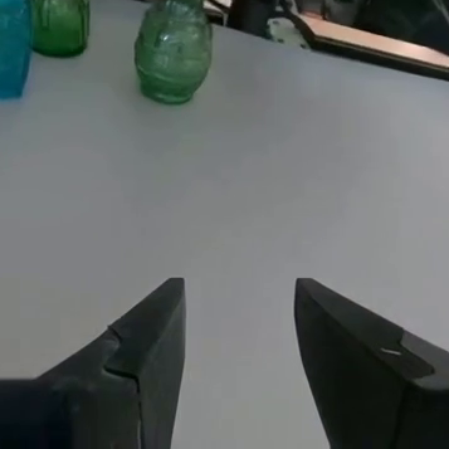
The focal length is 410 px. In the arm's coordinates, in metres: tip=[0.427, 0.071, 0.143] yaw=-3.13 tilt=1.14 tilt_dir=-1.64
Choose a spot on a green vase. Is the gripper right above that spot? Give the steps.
Green vase: at (174, 39)
Where the gripper would land: (177, 448)
Gap right in the image ≈ -0.029 m
Gap up in the image ≈ 0.308 m
Image right, in the arm's axes = (cos(yaw), sin(yaw)) = (cos(-3.13), sin(-3.13)) = (-1.000, -0.012)
Image up, in the arm's axes = (-sin(yaw), cos(yaw)) = (0.012, -1.000)
Move = gap right × image right + gap up × image up = -0.029 × (-1.000, -0.012) + 0.308 × (0.012, -1.000) = (0.033, -0.308) m
Target = tip + move = (0.427, 0.071) + (0.033, -0.308) = (0.460, -0.237) m
Distance to move = √(0.033² + (-0.308)²) = 0.310 m
Lined up (within 0.02 m)? 0.310 ≥ 0.02, so no
